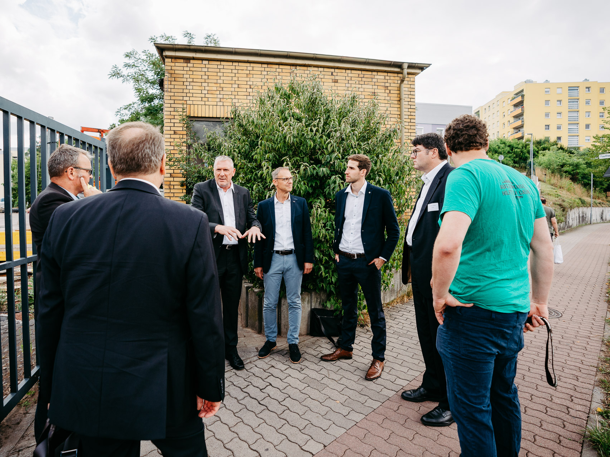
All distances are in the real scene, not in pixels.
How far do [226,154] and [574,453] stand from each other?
602 cm

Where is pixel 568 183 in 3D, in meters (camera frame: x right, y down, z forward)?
(25.04, -4.28, 33.92)

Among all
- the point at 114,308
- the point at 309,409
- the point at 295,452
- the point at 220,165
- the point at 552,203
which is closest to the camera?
the point at 114,308

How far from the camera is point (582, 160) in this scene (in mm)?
38637

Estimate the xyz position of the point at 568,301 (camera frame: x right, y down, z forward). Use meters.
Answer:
(5.30, 1.47, 7.17)

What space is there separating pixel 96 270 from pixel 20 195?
2.07 meters

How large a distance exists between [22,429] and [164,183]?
274 inches

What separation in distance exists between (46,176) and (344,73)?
8.89 m

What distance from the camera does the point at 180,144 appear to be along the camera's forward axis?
29.5 feet

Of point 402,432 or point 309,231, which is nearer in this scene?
point 402,432

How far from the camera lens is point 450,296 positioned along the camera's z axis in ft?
6.68

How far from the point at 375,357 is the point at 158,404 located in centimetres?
291

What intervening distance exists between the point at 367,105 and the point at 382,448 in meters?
5.09

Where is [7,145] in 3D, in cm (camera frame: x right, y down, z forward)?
(-232, -65, 272)

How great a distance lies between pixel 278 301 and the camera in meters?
4.92

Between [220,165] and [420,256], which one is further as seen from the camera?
[220,165]

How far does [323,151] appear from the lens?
5187mm

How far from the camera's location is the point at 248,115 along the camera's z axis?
5.98 meters

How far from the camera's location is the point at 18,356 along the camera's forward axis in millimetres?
4496

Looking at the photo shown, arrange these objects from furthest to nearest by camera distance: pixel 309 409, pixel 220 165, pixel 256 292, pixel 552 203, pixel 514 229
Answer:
1. pixel 552 203
2. pixel 256 292
3. pixel 220 165
4. pixel 309 409
5. pixel 514 229

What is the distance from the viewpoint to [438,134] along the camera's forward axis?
138 inches

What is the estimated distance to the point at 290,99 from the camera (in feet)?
19.4

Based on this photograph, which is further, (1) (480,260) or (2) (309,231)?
(2) (309,231)
